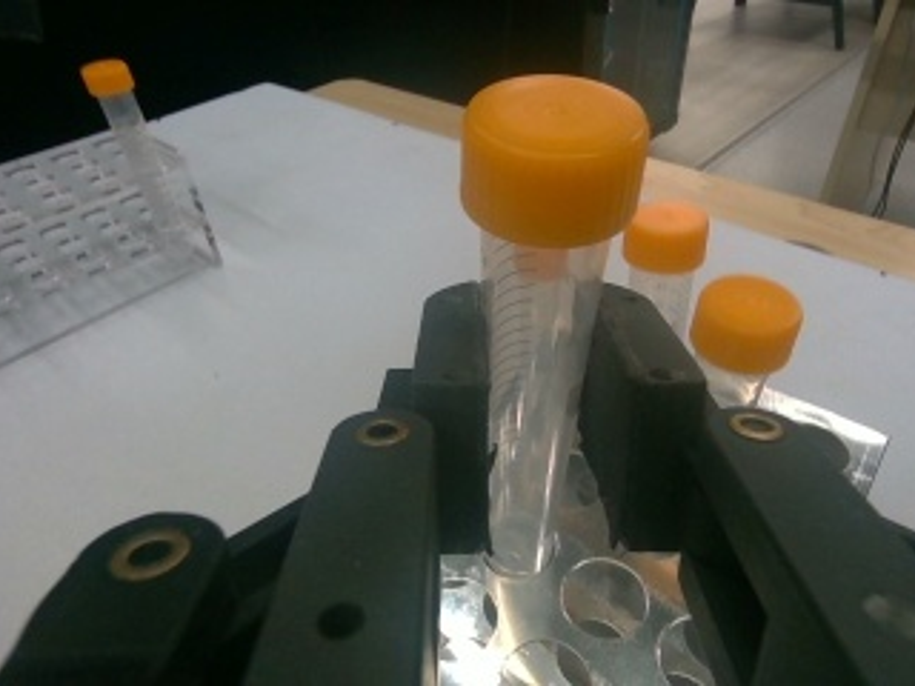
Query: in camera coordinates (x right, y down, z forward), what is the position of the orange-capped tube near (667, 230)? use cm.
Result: (4.4, -2.8, 15.3)
